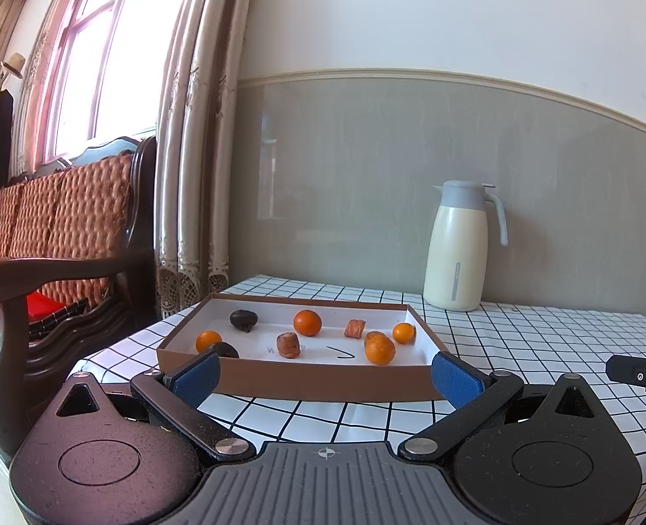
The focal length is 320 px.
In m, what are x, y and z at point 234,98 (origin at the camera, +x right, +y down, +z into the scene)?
(-0.241, -0.448, 0.775)

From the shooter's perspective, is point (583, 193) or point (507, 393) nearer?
point (507, 393)

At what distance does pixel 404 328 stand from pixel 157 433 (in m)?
0.45

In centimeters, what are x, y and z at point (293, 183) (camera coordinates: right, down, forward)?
(-7.7, -20.8, 83.4)

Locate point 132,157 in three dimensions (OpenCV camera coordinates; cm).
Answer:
(-56.8, -32.1, 80.9)

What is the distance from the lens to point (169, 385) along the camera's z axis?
0.300ft

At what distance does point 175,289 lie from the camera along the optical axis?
0.79 m

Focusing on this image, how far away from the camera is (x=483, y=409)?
0.233ft

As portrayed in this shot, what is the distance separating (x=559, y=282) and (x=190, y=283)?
0.97 metres

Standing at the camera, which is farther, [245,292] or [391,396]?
[245,292]

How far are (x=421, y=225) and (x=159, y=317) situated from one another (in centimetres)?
76.0

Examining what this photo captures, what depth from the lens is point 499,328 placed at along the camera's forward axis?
550 millimetres

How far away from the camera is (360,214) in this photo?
80.1 centimetres

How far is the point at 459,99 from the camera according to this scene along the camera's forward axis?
2.262ft

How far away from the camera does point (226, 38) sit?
0.72 m

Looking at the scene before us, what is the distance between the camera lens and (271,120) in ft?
2.71

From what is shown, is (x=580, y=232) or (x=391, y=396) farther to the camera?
(x=580, y=232)

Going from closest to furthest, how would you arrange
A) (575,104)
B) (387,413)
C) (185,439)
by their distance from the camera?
1. (185,439)
2. (387,413)
3. (575,104)

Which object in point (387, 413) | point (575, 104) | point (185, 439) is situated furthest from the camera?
point (575, 104)

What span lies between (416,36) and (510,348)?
79.8 centimetres

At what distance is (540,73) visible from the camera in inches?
24.27

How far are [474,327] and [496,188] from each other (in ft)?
1.21

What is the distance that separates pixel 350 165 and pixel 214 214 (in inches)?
14.68
